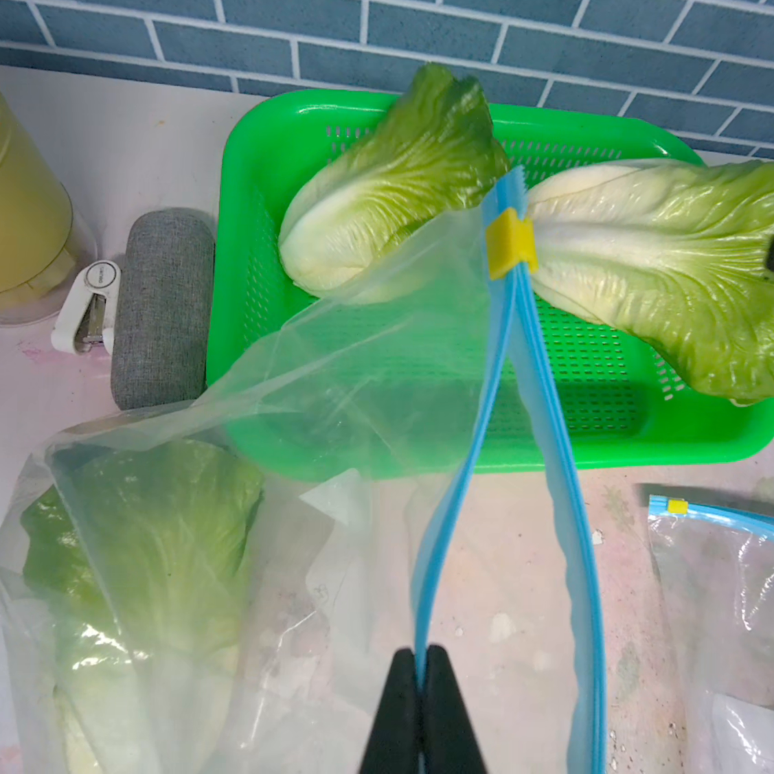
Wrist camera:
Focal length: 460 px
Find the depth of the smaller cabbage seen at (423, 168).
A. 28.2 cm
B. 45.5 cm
A

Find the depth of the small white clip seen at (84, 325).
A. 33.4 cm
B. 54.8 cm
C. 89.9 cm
A

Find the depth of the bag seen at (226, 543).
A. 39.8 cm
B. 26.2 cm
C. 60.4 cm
B

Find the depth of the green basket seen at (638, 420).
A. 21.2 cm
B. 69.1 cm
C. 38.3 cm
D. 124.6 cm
C

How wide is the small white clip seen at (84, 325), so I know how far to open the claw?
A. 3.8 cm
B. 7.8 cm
A

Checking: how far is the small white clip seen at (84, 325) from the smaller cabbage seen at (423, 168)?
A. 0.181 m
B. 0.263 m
B

